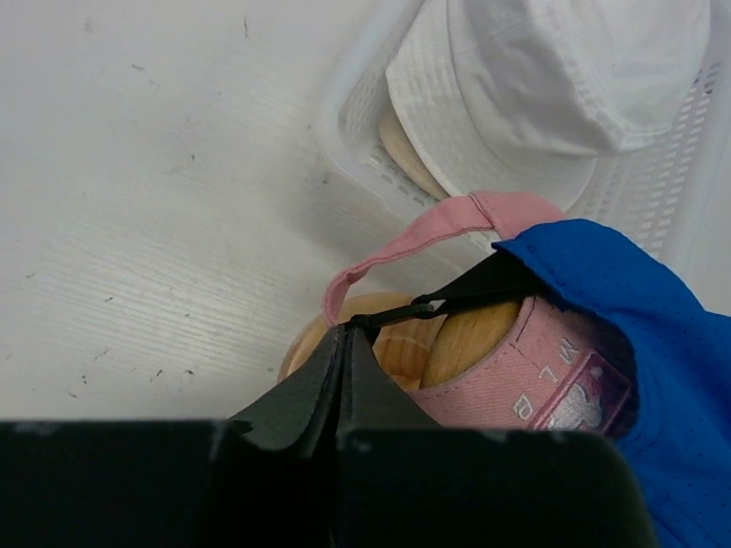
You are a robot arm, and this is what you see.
* **depth excess of the spot at pixel (x=272, y=124) over the spot at pixel (x=634, y=454):** 25.1 cm.
* **distance from camera to the spot at pixel (x=612, y=302):** 12.3 cm.
* **Distance (the spot at pixel (x=459, y=74), the spot at pixel (x=713, y=408)):** 26.5 cm.
